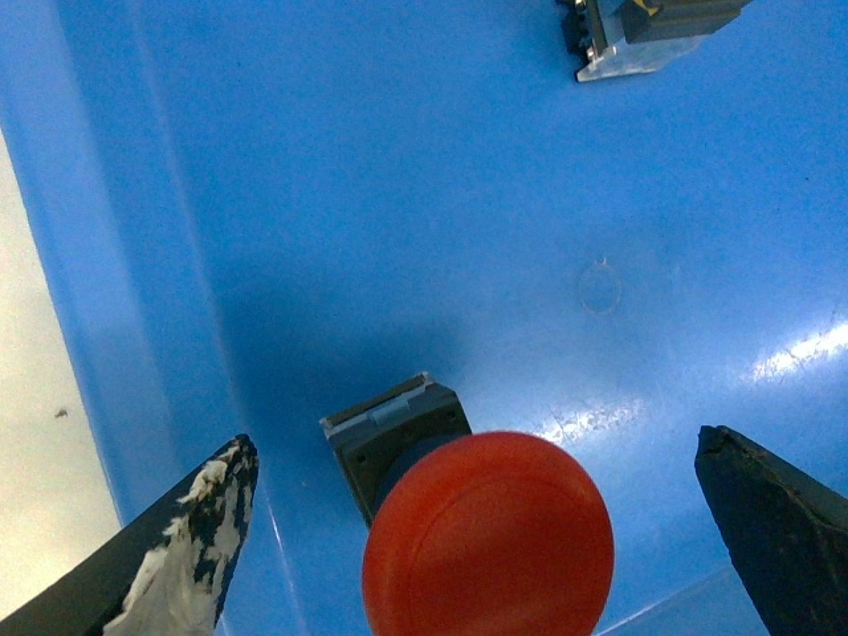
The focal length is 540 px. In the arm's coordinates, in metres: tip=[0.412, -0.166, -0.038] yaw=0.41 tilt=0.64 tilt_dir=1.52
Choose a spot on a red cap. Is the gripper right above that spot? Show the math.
Red cap: pixel (488, 537)
Going straight down, the gripper lands at: (482, 450)
Offset right in the picture ≈ -0.009 m
Offset up in the picture ≈ -0.008 m
Picture right, in the arm's axes = (cos(yaw), sin(yaw)) = (cos(0.41), sin(0.41)) = (0.917, 0.399)
Picture up, in the arm's axes = (-sin(yaw), cos(yaw)) = (-0.399, 0.917)
Move = offset right × picture right + offset up × picture up = -0.009 × (0.917, 0.399) + (-0.008) × (-0.399, 0.917) = (-0.005, -0.011) m
Target = tip + move = (0.412, -0.166) + (-0.005, -0.011) = (0.407, -0.177) m
Length of the move = √((-0.005)² + (-0.011)²) = 0.012 m
Lined up (within 0.02 m)? 0.012 < 0.02, so yes
